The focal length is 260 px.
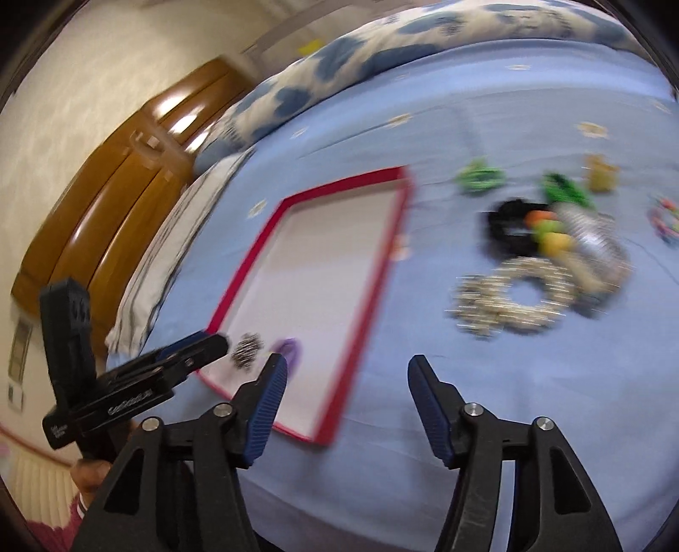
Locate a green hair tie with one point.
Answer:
(480, 176)

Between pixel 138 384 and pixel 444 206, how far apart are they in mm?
291

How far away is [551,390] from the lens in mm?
114

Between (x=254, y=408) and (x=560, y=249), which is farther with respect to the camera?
(x=560, y=249)

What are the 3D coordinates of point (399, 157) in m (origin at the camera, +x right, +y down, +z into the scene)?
(0.075, -0.186, 0.323)

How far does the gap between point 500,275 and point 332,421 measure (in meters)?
0.159

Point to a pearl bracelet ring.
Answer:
[522,297]

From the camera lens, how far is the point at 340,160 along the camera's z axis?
40.4cm

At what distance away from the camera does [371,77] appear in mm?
621

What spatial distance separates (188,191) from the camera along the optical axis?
82.3 cm

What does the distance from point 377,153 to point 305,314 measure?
26.8 cm

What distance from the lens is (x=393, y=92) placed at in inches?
18.60

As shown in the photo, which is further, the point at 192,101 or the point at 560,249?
the point at 192,101

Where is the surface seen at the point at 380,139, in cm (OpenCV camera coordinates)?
(5.7, -25.1, 37.7)

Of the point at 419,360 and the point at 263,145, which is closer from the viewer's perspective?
the point at 419,360

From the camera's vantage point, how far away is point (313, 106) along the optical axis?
2.378 ft

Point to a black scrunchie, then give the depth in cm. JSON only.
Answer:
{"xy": [509, 225], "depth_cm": 17.2}

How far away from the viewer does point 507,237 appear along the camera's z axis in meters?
0.167

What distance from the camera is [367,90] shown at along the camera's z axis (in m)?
0.567

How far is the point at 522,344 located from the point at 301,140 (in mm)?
636
